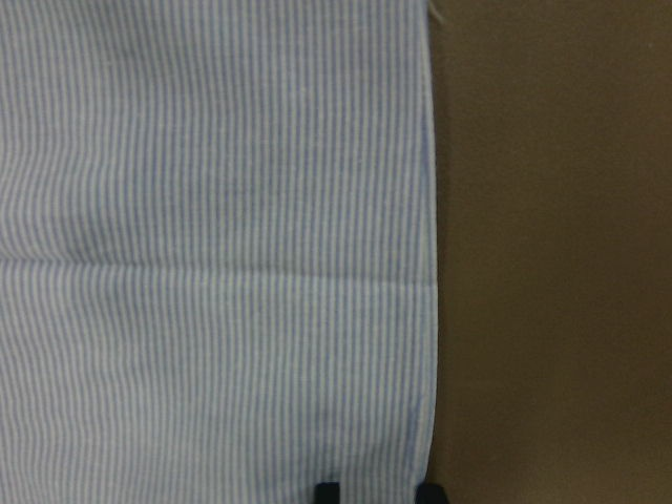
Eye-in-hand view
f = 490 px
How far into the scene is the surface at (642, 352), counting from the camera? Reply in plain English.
The picture puts the surface at (642, 352) at a depth of 0.146m.
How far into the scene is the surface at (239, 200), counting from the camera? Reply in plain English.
The picture puts the surface at (239, 200) at a depth of 0.144m.
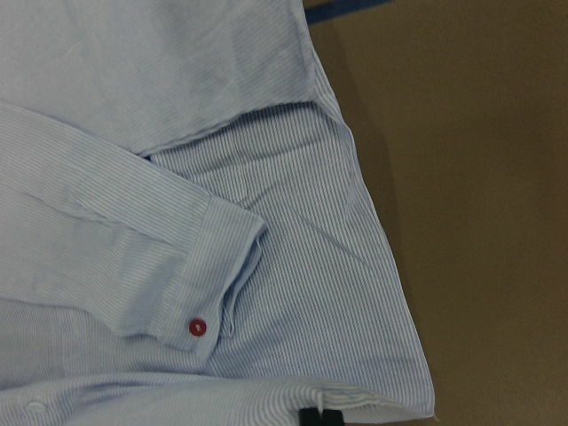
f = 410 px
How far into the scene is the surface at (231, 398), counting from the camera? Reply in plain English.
The picture puts the surface at (231, 398) at a depth of 0.187m.
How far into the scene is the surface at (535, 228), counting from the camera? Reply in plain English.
The picture puts the surface at (535, 228) at a depth of 0.236m.
